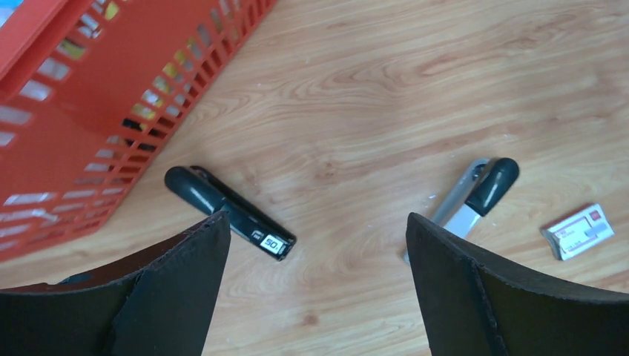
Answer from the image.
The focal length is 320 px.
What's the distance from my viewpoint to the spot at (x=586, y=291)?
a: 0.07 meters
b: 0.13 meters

a: 0.07 meters

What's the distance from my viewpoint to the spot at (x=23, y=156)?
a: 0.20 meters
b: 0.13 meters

a: 0.20 meters

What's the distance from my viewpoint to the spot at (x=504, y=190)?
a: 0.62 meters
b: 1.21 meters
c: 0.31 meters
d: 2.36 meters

c: 0.31 meters

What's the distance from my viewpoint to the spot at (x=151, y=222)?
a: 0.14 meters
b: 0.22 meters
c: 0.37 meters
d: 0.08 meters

c: 0.37 meters

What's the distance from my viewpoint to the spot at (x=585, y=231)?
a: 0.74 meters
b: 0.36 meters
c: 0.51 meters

b: 0.36 meters

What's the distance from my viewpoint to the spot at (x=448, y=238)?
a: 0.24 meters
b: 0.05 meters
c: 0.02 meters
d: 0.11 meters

d: 0.11 meters

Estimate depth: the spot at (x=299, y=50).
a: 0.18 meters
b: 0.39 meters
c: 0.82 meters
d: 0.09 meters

b: 0.39 meters

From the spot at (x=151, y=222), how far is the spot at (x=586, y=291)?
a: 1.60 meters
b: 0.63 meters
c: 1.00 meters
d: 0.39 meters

d: 0.39 meters

